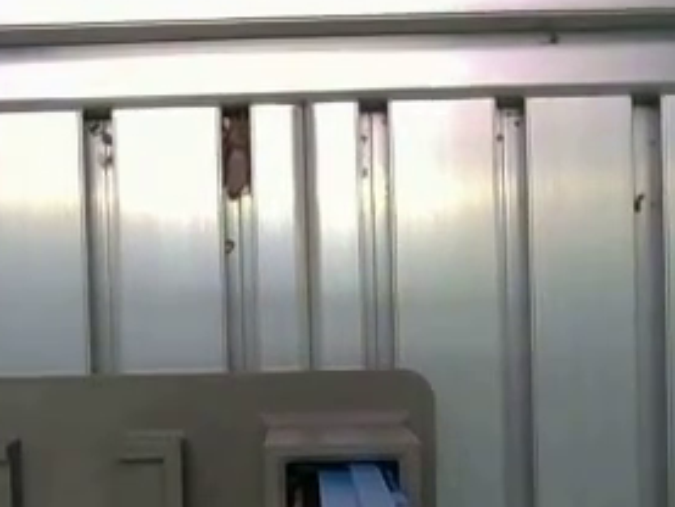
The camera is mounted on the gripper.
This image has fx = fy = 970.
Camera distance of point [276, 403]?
Around 27.0 cm.
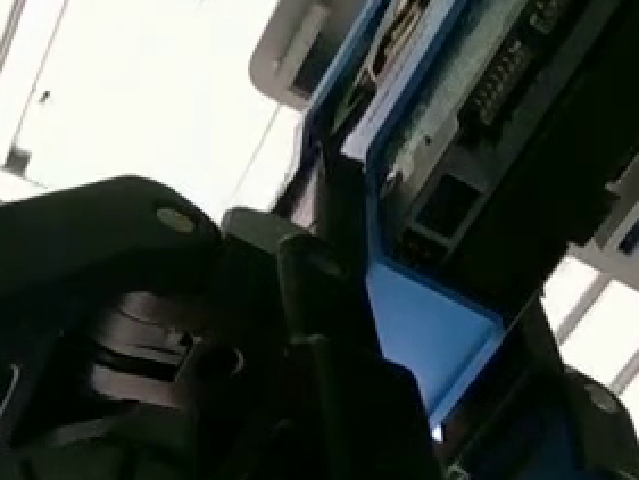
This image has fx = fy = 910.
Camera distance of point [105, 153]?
Around 36.7 cm.
